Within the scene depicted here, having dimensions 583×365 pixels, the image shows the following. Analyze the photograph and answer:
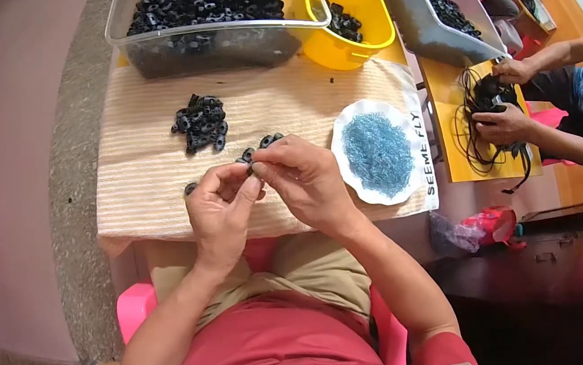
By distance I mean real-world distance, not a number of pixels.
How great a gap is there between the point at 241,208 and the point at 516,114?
0.643 meters

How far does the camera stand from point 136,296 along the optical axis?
0.352 meters

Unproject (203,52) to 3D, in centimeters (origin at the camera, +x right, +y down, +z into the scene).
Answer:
(-12.9, -18.8, 35.8)

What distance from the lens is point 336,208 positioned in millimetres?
290

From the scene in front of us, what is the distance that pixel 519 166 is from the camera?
25.69 inches

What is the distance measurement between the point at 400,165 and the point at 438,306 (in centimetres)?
24.1

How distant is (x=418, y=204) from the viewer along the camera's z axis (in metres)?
0.485

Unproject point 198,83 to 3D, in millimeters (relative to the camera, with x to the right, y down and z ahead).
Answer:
(-152, -160, 412)

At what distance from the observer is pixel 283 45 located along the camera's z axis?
1.368ft

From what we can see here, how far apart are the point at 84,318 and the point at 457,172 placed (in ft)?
3.841

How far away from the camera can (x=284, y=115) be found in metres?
0.442

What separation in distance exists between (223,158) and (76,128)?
2.627ft

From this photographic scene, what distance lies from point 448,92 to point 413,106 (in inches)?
9.45

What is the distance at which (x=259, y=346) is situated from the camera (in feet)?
0.900

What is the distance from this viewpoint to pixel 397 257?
0.309m

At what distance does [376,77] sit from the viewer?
0.516 m

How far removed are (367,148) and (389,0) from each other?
448 millimetres

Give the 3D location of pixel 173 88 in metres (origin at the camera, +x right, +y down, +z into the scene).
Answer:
(-0.190, -0.150, 0.397)
